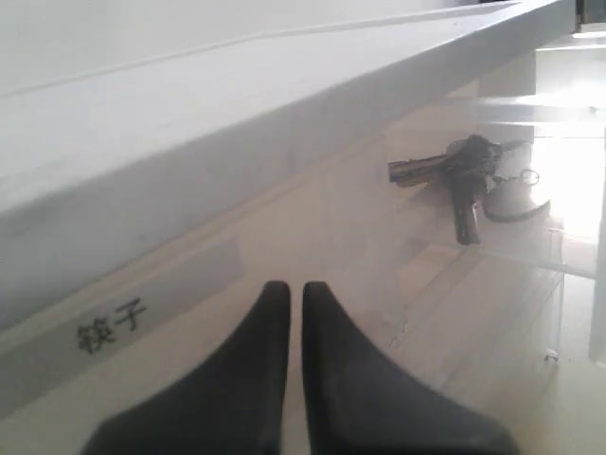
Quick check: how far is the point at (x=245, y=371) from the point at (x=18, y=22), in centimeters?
44.4 centimeters
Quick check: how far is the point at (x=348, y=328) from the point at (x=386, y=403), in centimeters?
2.8 centimeters
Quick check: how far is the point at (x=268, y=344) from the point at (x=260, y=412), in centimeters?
2.3 centimeters
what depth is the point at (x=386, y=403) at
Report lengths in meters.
0.063 meters
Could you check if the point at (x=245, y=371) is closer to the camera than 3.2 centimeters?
No
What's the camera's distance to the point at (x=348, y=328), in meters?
0.091 meters
